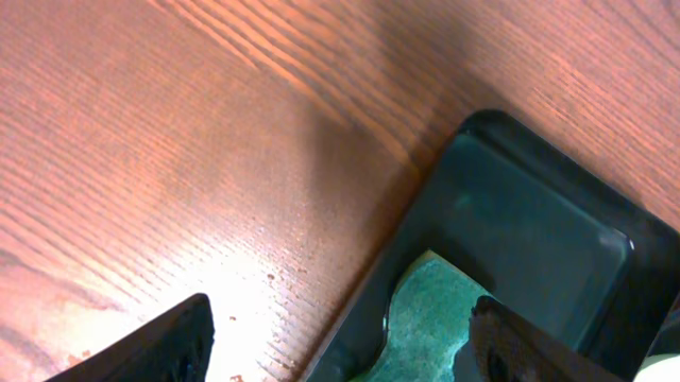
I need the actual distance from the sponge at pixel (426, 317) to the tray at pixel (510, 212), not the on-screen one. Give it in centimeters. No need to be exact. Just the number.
10
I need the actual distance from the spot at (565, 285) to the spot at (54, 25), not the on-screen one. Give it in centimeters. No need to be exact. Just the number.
41
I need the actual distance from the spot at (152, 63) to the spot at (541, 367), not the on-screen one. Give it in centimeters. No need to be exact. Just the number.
27
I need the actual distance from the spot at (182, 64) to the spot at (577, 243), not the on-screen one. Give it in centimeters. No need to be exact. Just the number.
32
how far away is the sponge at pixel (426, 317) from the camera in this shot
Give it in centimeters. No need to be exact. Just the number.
22
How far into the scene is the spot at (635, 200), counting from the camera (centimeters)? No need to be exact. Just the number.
27
